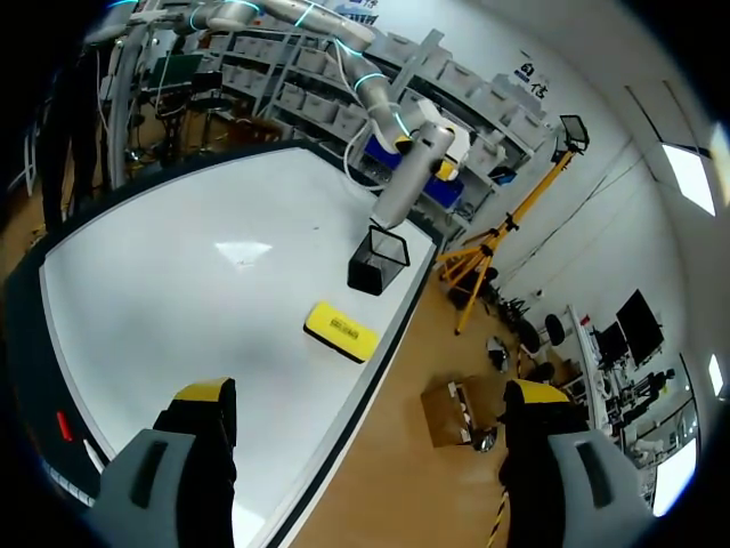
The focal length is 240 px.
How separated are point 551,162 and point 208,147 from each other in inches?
123.64

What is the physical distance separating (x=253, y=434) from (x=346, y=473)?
0.908 metres

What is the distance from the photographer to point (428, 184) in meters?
1.794

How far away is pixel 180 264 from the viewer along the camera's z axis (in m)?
0.295

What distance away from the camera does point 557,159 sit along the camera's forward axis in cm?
135.9

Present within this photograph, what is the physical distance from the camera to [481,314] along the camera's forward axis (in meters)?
2.160

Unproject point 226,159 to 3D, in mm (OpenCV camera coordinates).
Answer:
(-390, -324, 505)

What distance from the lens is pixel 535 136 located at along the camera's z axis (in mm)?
1233

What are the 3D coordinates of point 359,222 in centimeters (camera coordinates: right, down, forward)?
(-2.9, -14.7, 60.5)

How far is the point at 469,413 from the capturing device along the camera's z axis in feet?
3.902

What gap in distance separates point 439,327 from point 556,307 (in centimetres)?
188.1

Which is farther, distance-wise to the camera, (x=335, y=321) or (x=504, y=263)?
(x=504, y=263)

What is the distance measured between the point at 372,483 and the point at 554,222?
2.650m

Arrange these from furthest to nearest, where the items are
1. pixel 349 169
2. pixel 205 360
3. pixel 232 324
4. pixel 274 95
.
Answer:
pixel 274 95 > pixel 349 169 > pixel 232 324 > pixel 205 360

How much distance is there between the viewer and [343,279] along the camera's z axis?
17.87 inches

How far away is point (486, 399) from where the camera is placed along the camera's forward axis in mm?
1185

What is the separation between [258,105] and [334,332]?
2774 millimetres

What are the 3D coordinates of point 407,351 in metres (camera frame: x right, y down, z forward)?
(0.230, 0.449, 1.452)

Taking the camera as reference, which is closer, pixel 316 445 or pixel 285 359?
pixel 316 445

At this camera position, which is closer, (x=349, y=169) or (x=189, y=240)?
(x=189, y=240)

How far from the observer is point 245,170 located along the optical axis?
51.5 centimetres

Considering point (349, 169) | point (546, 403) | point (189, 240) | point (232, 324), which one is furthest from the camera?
point (349, 169)

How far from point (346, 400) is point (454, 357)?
1.504 metres
